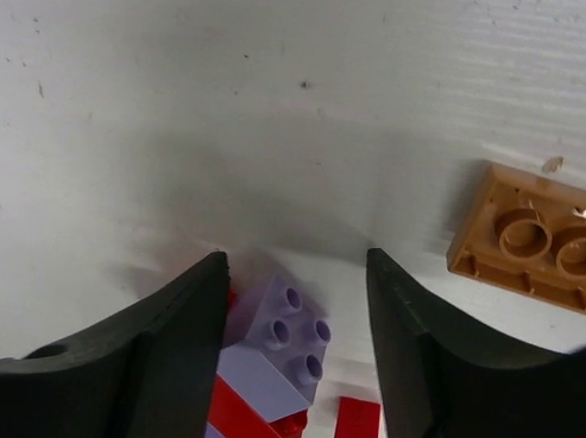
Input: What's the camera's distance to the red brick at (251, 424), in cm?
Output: 15.8
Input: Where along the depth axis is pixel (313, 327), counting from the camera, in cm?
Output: 16.0
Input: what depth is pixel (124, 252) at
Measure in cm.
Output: 17.2
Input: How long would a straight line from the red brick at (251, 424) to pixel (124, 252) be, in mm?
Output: 74
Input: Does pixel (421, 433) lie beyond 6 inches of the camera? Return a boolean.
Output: false
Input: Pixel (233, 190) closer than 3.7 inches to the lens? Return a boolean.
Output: false
